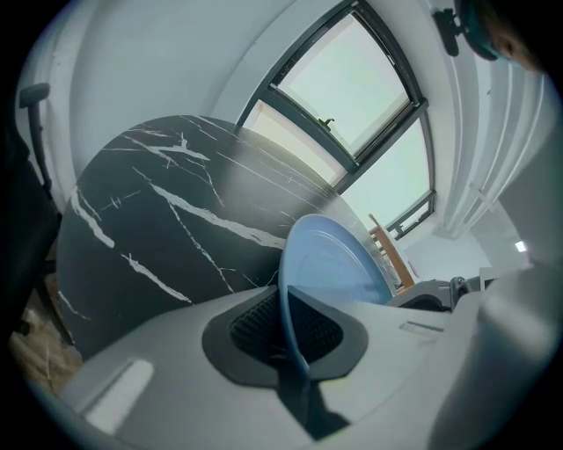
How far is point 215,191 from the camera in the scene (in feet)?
0.478

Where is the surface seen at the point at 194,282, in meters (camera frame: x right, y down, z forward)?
(-0.060, 0.042, 0.078)

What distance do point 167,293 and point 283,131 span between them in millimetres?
917

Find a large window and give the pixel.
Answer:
(361,96)

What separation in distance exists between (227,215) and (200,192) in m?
0.040

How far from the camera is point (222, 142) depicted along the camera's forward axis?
0.241 metres

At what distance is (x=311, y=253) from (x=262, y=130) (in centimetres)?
83.4

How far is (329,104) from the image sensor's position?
0.647 metres

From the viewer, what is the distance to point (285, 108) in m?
0.602

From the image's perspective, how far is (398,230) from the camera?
2.193 meters

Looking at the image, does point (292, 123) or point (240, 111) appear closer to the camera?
point (240, 111)

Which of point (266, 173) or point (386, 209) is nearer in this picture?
point (266, 173)

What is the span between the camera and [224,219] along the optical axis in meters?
0.130

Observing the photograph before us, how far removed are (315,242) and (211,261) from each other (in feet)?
0.414

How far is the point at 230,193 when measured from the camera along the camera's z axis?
0.526 feet

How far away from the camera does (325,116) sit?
27.94 inches

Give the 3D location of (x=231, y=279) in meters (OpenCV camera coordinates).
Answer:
(-0.039, 0.045, 0.097)

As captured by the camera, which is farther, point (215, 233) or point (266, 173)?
point (266, 173)
